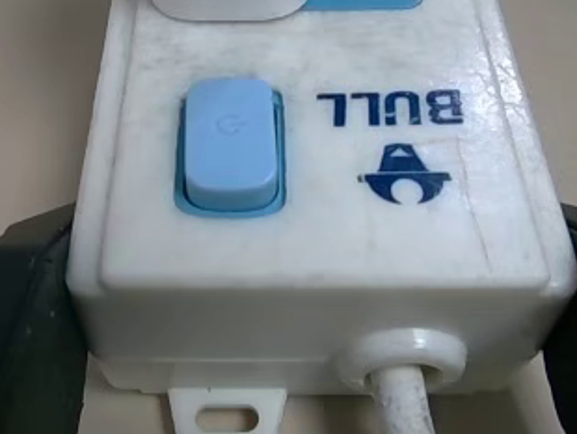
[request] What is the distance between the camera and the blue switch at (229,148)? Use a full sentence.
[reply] The blue switch at (229,148) lies at roughly 9 cm from the camera.
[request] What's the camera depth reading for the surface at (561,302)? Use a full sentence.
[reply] From the viewpoint of this photo, the surface at (561,302) is 8 cm away.
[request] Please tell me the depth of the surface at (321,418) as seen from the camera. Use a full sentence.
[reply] In this image, the depth of the surface at (321,418) is roughly 10 cm.
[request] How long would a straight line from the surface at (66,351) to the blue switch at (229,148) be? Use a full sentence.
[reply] The direct distance between the surface at (66,351) and the blue switch at (229,148) works out to 3 cm.
